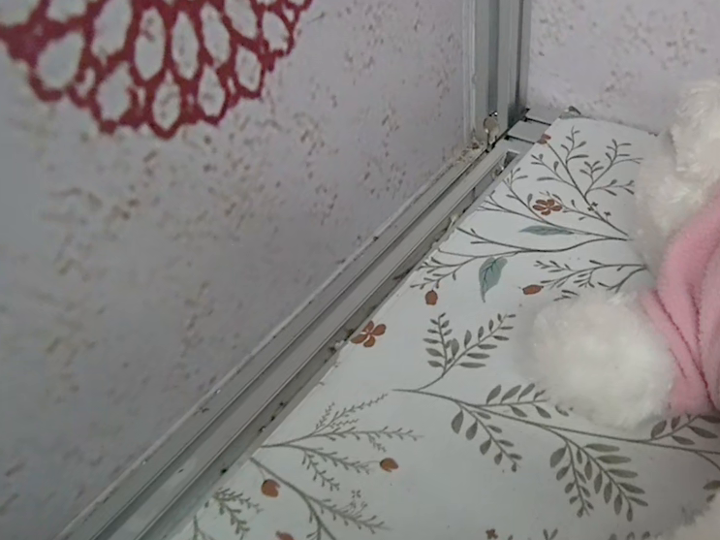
[request] between the surface at (x=94, y=174) and the surface at (x=579, y=258) which is further from camera
(A) the surface at (x=94, y=174) (B) the surface at (x=579, y=258)
[reply] B
[request] between the surface at (x=386, y=255) and the surface at (x=410, y=532) which is further from camera
(A) the surface at (x=410, y=532) (B) the surface at (x=386, y=255)
[reply] B
[request] between the surface at (x=400, y=171) and the surface at (x=413, y=278) which is further from camera
(A) the surface at (x=400, y=171) (B) the surface at (x=413, y=278)
[reply] A
[request] Find the distance between the surface at (x=663, y=362) and the camera.
(A) 6.3 inches (B) 9.4 inches
[reply] B
[request] how far between the surface at (x=410, y=532) and the surface at (x=579, y=258)
(A) 12.9 inches (B) 6.6 inches
[reply] B
[request] If you stretched a string from the surface at (x=413, y=278) straight to the surface at (x=400, y=171), how long would it be?
(A) 8.4 inches (B) 4.3 inches
[reply] B
